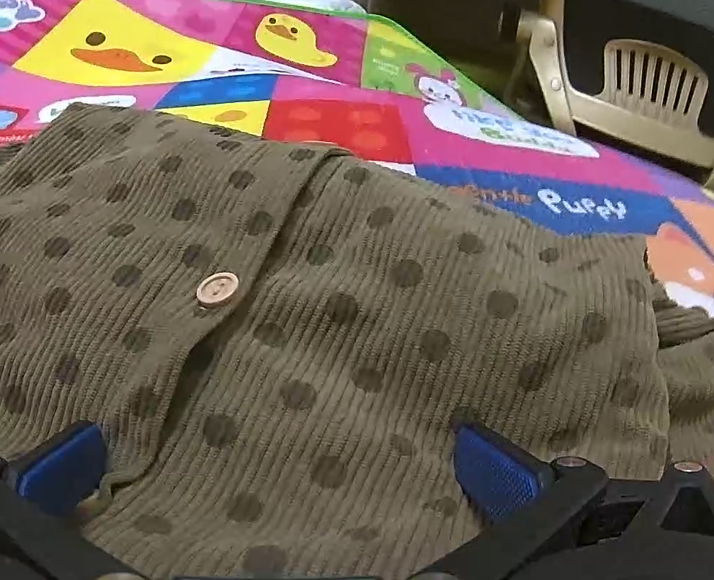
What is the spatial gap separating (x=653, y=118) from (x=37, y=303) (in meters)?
0.965

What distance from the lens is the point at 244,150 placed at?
19.2cm

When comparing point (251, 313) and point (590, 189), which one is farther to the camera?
point (590, 189)

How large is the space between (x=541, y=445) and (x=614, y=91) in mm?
884

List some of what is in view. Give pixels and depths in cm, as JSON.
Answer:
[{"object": "bright play mat", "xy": [140, 32], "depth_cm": 56.2}]

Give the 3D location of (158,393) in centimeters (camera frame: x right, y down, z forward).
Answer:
(-5.0, 2.6, 12.8)

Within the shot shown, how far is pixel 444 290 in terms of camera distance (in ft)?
0.513

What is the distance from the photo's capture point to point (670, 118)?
31.67 inches

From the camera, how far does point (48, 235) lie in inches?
6.41

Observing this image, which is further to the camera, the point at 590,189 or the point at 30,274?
the point at 590,189

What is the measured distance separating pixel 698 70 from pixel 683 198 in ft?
2.117

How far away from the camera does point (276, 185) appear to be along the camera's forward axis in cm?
17.5

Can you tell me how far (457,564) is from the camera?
62 millimetres

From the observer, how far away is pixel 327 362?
0.490ft

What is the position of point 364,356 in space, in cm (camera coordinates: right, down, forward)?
(0.2, 1.8, 15.0)

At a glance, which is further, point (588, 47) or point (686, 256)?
point (588, 47)

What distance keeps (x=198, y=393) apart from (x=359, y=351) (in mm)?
46

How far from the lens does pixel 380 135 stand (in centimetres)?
35.5
